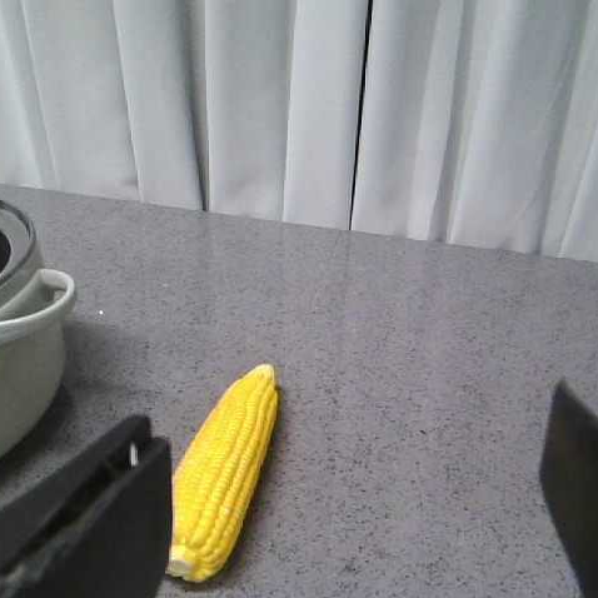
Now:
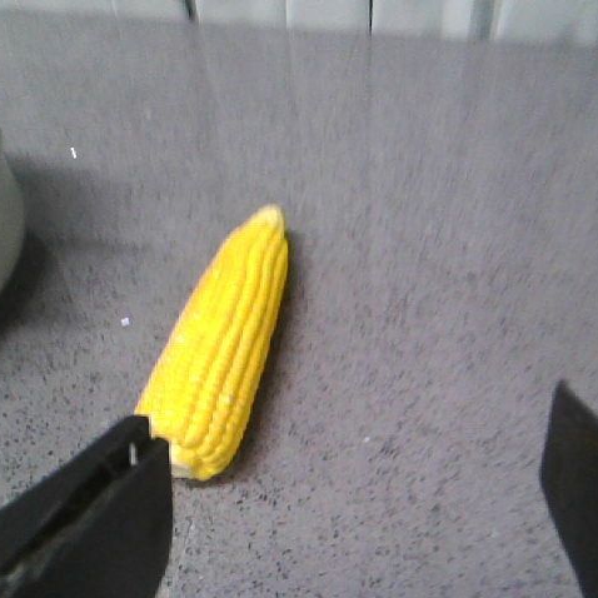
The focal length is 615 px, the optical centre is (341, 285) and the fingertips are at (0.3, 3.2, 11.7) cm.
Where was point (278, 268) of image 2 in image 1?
[270, 412]
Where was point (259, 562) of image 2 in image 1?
out of view
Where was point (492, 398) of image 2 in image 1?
[435, 531]
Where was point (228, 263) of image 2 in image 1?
[231, 405]
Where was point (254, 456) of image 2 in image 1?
[239, 568]
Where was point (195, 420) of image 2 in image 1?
[201, 524]
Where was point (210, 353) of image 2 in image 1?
[215, 472]
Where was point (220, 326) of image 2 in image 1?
[224, 452]
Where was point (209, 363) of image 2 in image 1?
[214, 480]
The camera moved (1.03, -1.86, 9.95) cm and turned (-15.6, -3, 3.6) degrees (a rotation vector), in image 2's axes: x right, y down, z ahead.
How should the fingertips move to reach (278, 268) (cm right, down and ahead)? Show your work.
In image 1: (270, 412)
Lens distortion: small
Corrected for the turn = (270, 412) rotated by (15.6, 3, -3.6) degrees = (306, 246)
Parallax in x = 306 - 278 = 28 px
Pixels from centre = 306 - 341 = -35 px
Depth = (focal length * move right - pixels from centre * move ahead) / parallax = (615 * 1.03 - (-35) * 9.95) / 28 = (633.45 - (-348.25)) / 28 = 981.7 / 28 = 35.1 cm
Right of the camera = (x - centre x) * depth / focal length = (278 - 341) * 35.1 / 615 = -3.6 cm
Down from the camera = (y - centre y) * depth / focal length = (268 - 285) * 35.1 / 615 = -1.0 cm
From the fingertips = (right, down, depth) - fingertips = (-3.6, -1.0, 35.1) - (0.3, 3.2, 11.7) = (-3.9, -4.2, 23.4) cm
If I closed now, would that point be between the fingertips? no
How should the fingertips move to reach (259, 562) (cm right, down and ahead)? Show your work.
In image 1: out of view, so can't triangulate
Depth by eye ~ 27.3 cm
Right of the camera = (x - centre x) * depth / focal length = (259 - 341) * 27.3 / 615 = -3.6 cm
Down from the camera = (y - centre y) * depth / focal length = (562 - 285) * 27.3 / 615 = 12.3 cm
From the fingertips = (right, down, depth) - fingertips = (-3.6, 12.3, 27.3) - (0.3, 3.2, 11.7) = (-3.9, 9.1, 15.6) cm
If I closed now, would that point be between the fingertips? no
